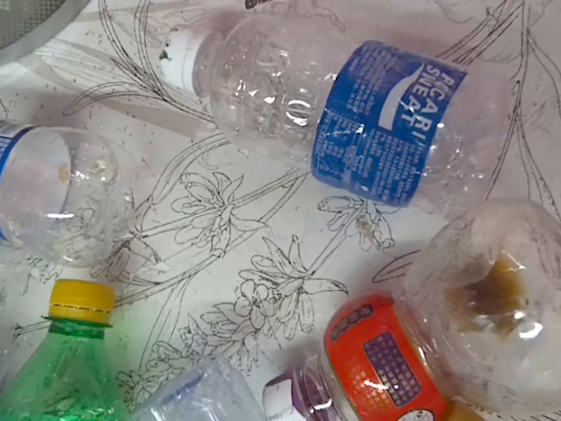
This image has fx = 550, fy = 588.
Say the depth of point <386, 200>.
Around 25.2 cm.
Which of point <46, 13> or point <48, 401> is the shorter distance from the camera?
Point <48, 401> is closer to the camera.
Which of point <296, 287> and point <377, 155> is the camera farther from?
It's point <296, 287>.
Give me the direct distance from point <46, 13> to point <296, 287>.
About 20.1 cm.
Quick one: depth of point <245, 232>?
Roughly 29.4 cm from the viewpoint.
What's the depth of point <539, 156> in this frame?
The camera is 28.1 cm from point <539, 156>.
